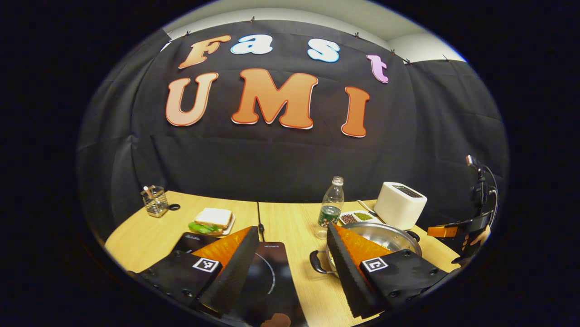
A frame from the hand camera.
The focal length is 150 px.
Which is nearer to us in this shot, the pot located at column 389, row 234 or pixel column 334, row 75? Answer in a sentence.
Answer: The pot located at column 389, row 234 sits closer.
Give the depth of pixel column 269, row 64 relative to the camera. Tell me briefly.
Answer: 519 mm, roughly.
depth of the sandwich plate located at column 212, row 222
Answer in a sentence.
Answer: It's 365 mm away.
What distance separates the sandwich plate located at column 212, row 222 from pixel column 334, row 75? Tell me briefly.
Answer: Around 858 mm.
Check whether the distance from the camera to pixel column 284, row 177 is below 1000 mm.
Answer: yes
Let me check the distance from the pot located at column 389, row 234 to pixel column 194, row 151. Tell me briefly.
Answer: Around 862 mm, point to point.
